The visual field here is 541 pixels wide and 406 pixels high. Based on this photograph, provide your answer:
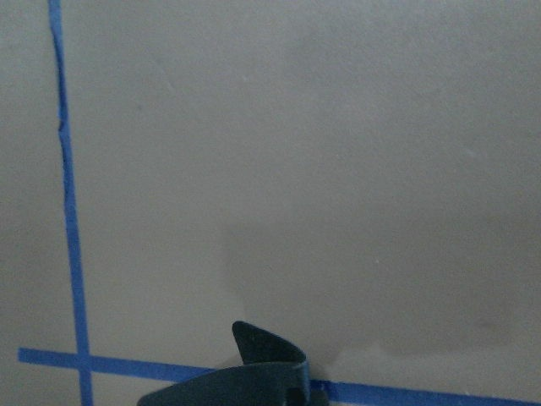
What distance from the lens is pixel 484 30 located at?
163 millimetres

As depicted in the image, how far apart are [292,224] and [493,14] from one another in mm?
126

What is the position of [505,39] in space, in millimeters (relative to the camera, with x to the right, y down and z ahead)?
(96, -67, 161)

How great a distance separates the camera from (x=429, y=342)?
17.6 centimetres

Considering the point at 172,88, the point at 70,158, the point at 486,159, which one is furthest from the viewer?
the point at 70,158

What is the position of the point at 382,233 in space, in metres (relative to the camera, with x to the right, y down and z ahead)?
(0.051, 0.015, 0.181)

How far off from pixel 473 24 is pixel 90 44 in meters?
0.205

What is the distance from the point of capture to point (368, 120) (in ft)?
0.592

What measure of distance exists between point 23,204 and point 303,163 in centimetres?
19.3

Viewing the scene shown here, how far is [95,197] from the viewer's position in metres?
0.237

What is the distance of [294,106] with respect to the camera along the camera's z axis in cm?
19.2

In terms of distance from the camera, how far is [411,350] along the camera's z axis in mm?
179

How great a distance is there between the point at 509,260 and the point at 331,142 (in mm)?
92

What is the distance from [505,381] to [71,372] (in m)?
0.246

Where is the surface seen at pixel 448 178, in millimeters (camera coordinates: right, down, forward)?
(77, -10, 170)

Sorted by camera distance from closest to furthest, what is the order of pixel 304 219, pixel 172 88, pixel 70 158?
pixel 304 219 < pixel 172 88 < pixel 70 158

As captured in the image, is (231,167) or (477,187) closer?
(477,187)

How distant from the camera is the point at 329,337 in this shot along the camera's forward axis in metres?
0.192

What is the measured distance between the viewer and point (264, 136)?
198mm

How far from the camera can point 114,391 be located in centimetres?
23.8

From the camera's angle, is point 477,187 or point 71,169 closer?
point 477,187

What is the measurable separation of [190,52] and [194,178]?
68 mm

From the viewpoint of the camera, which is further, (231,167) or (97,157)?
(97,157)
